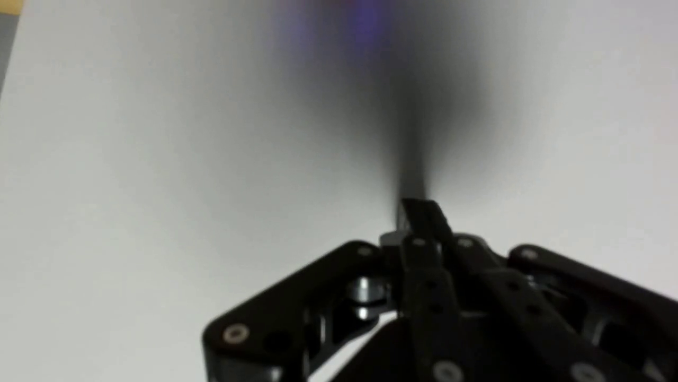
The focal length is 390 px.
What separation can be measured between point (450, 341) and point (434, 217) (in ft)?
0.259

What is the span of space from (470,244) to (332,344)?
0.176 feet

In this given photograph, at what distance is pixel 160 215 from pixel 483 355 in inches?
6.87

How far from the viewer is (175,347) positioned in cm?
22.2

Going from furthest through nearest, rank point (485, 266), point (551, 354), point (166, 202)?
point (166, 202) → point (485, 266) → point (551, 354)

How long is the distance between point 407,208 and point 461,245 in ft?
0.116

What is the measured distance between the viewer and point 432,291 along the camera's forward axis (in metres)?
0.095

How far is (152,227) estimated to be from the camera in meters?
0.205

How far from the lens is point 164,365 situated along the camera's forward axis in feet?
0.741

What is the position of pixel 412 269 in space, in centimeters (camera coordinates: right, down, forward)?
(1.9, 2.1, 10.5)

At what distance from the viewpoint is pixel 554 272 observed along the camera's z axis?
11.2cm

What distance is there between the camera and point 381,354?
0.083 meters

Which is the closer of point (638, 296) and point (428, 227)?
point (638, 296)

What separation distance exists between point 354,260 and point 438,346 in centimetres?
4.5

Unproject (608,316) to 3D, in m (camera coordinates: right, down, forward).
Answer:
(0.070, 0.032, 0.101)

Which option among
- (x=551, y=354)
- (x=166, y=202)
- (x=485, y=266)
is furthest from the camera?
(x=166, y=202)

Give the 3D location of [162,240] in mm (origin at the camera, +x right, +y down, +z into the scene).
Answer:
(-95, 25, 206)

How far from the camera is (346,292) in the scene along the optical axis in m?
0.114

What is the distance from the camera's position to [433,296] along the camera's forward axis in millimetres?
93

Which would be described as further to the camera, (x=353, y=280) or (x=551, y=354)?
(x=353, y=280)

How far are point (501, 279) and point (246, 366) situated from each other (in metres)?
0.066

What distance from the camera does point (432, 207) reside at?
159 mm

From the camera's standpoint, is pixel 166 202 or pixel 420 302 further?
pixel 166 202
